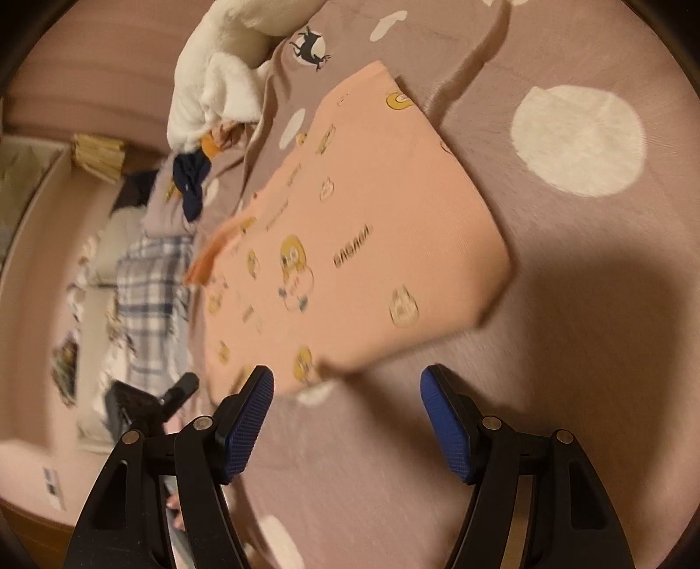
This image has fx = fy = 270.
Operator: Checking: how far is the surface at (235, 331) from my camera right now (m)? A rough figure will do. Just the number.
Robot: 0.26
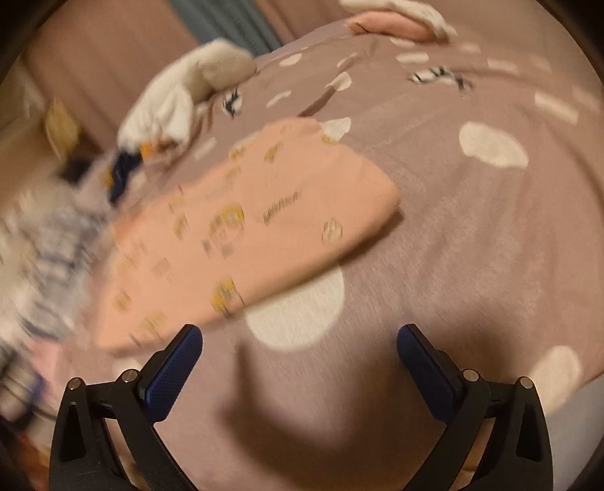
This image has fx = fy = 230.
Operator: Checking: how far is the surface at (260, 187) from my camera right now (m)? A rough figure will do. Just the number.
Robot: 0.20
